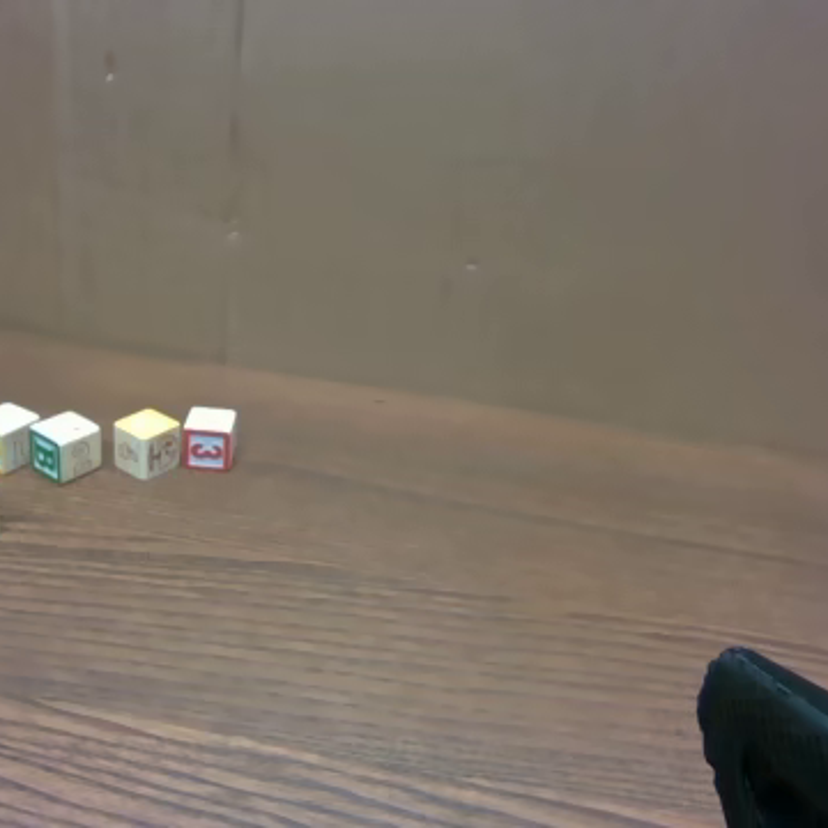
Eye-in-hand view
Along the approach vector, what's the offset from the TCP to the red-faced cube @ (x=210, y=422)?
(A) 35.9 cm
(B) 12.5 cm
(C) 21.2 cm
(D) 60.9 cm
(A)
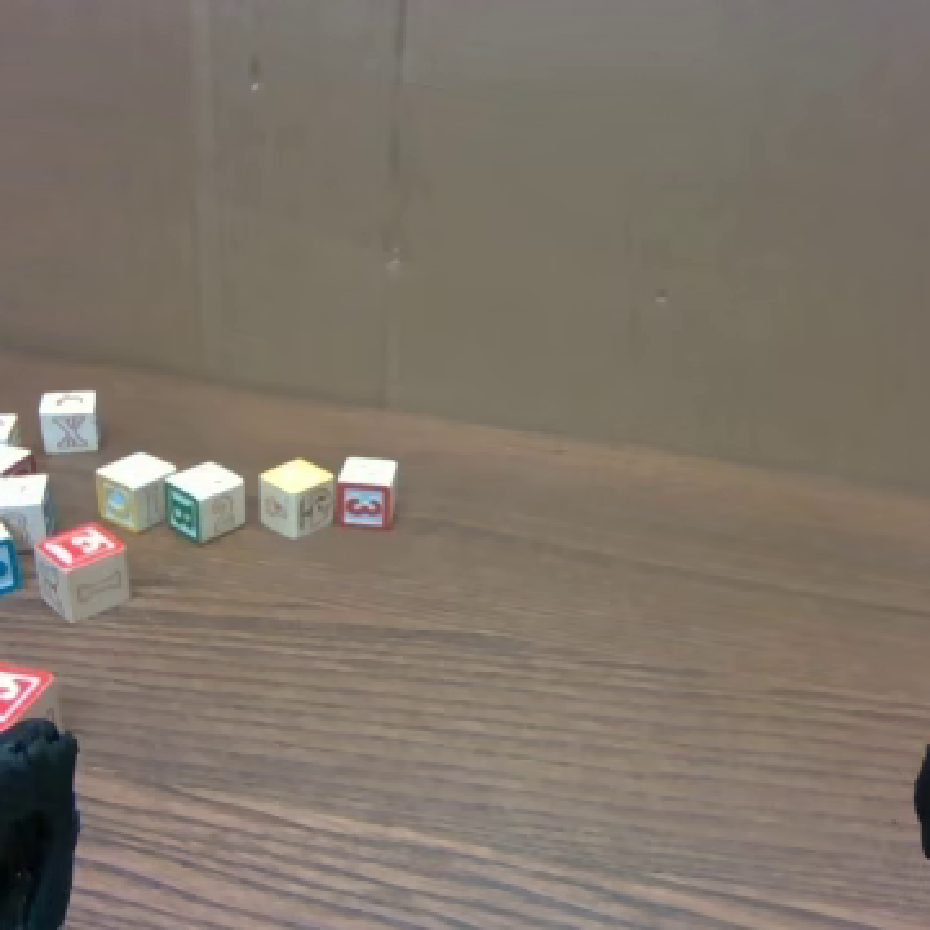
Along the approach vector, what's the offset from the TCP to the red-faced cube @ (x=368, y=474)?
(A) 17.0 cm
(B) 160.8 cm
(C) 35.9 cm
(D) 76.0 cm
(C)
